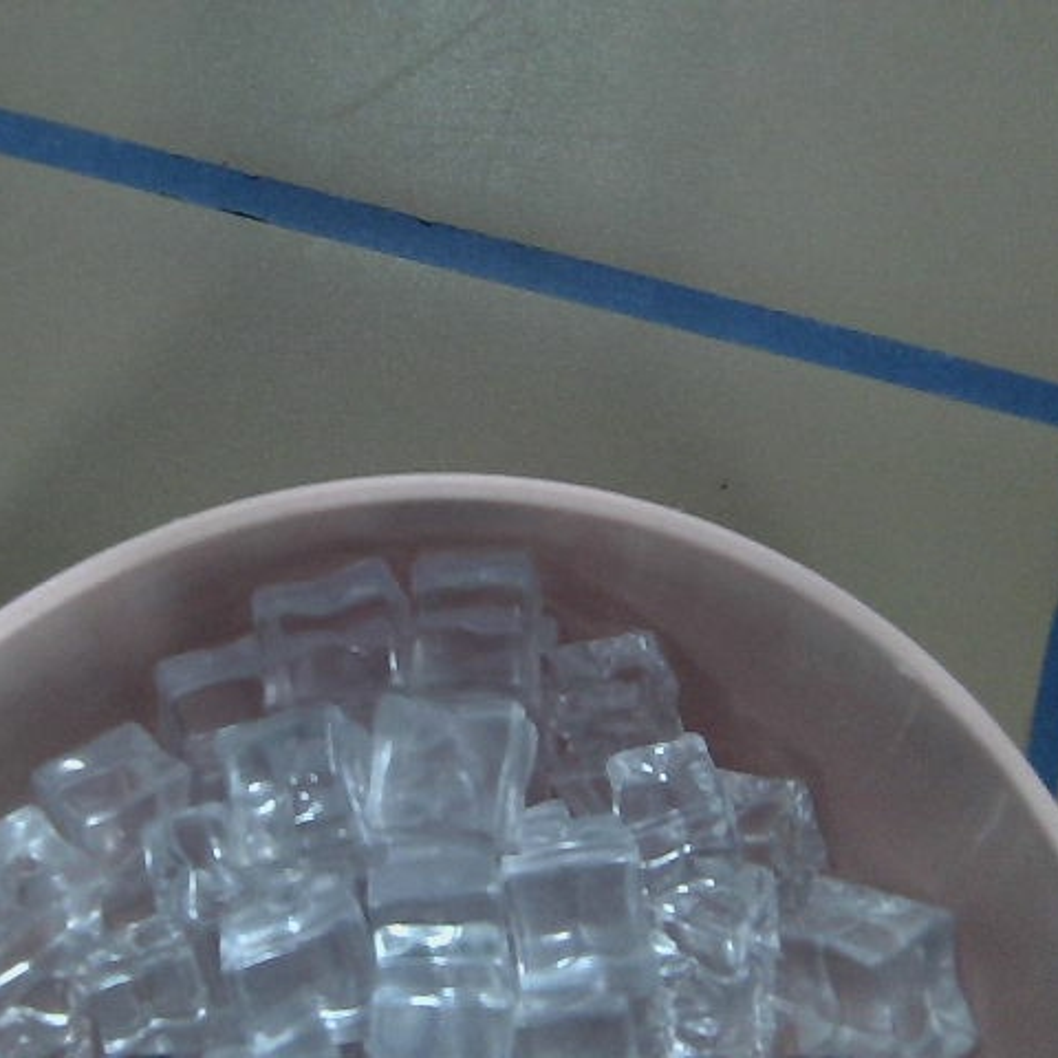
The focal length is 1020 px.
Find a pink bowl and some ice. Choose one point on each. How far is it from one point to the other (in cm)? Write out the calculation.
Pink bowl: pixel (805, 688), depth ≈ 16.2 cm
Ice: pixel (441, 1001), depth ≈ 16.7 cm
Difference in the image plane ≈ 7.8 cm
Depth difference = 16.7 - 16.2 = 0.5 cm
Total distance = √(difference in the image plane² + depth difference²) = √(7.8² + 0.5²) = 7.8 cm
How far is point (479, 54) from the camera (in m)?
0.23
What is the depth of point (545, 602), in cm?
17.3
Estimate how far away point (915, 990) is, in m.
0.17
